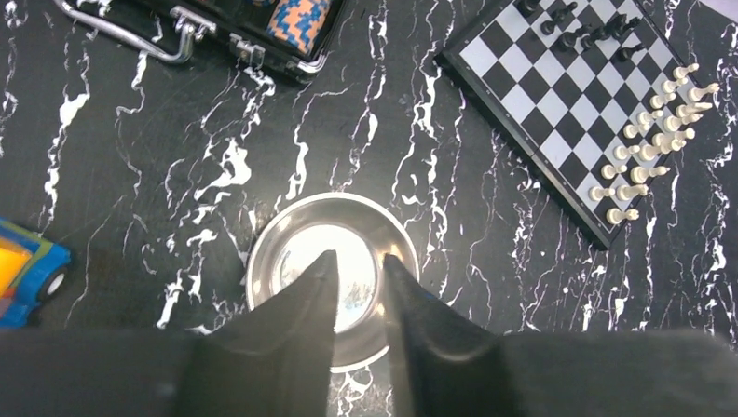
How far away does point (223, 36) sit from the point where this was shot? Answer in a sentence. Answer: By my estimate, point (223, 36) is 12.4 inches from the camera.
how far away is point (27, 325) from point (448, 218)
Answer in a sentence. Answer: Point (448, 218) and point (27, 325) sit about 13.7 inches from each other.
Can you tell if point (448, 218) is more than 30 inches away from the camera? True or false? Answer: False
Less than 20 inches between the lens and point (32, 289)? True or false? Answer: True
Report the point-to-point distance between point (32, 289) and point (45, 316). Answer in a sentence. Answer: Taking depth into account, point (32, 289) and point (45, 316) are 1.4 inches apart.
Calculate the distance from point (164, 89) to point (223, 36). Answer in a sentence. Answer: Point (164, 89) and point (223, 36) sit about 2.6 inches from each other.
